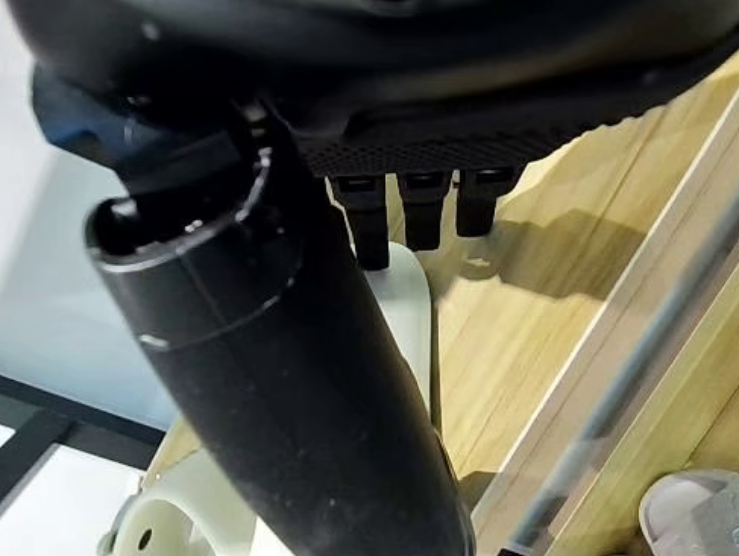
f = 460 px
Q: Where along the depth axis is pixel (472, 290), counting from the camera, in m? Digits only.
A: 0.171
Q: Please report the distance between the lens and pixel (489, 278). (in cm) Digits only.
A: 16.7
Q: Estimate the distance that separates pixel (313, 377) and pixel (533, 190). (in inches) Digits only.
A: 5.0
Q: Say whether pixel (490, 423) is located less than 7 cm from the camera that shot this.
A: nope
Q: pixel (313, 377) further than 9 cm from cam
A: nope
